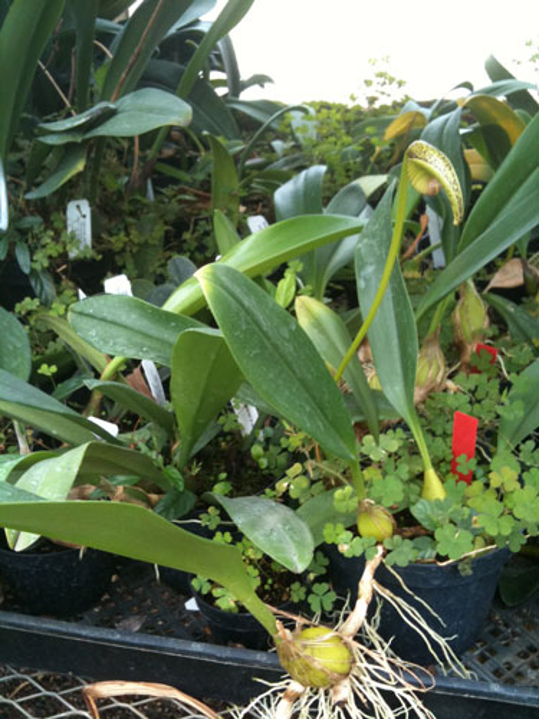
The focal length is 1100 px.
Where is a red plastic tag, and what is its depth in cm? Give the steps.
Location: (463, 442)
Edge pixels: (462, 481), (464, 414)
Span in pixels = sqrt((464 - 462)**2 + (481 - 414)**2) = 67 px
Actual span ~ 5.7 cm
Depth = focal length * actual span / span in pixels = 1100 * 5.7 / 67 = 93.6 cm
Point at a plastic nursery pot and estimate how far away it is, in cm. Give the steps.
Location: (434, 591)
Edge pixels: (335, 590), (490, 604)
Span in pixels = sqrt((490 - 335)**2 + (604 - 590)**2) = 156 px
Actual span ~ 13.3 cm
Depth = focal length * actual span / span in pixels = 1100 * 13.3 / 156 = 93.8 cm
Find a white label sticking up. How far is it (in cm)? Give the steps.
Location: (79, 225)
Edge pixels: (78, 200), (79, 253)
Span in pixels = sqrt((79 - 78)**2 + (253 - 200)**2) = 53 px
Actual span ~ 6.5 cm
Depth = focal length * actual span / span in pixels = 1100 * 6.5 / 53 = 134.9 cm
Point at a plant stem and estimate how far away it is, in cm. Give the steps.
Location: (384, 273)
Edge pixels: (338, 380), (404, 156)
Span in pixels = sqrt((404 - 338)**2 + (380 - 156)**2) = 234 px
Actual span ~ 18.1 cm
Depth = focal length * actual span / span in pixels = 1100 * 18.1 / 234 = 85.1 cm
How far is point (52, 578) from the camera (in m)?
1.064
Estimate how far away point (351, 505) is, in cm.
91.9
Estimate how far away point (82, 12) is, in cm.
133.3
